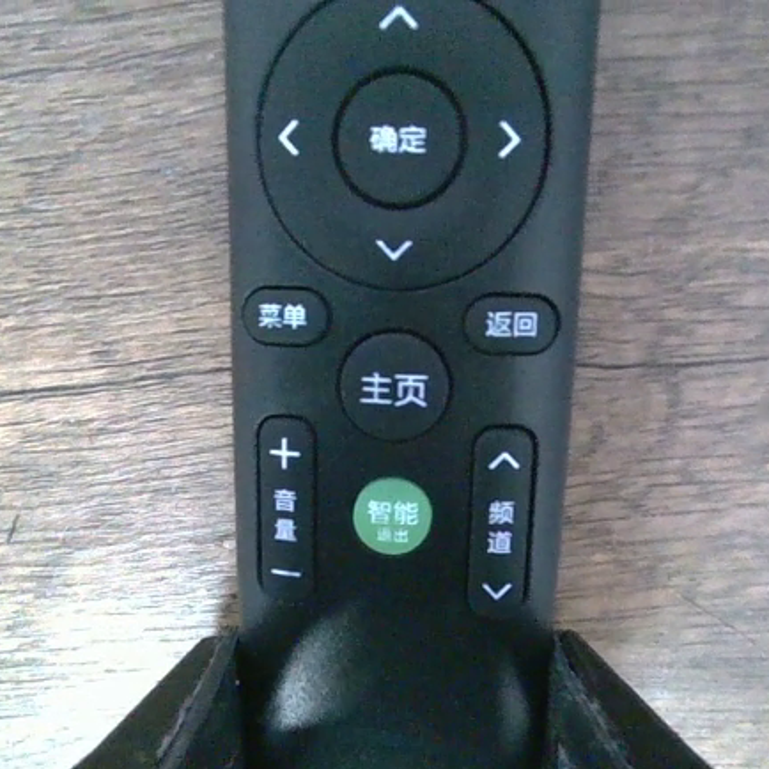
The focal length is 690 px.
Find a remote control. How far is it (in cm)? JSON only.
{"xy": [410, 137], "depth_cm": 6.7}
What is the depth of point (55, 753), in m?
0.104
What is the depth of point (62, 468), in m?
0.094
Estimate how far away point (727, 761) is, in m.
0.098
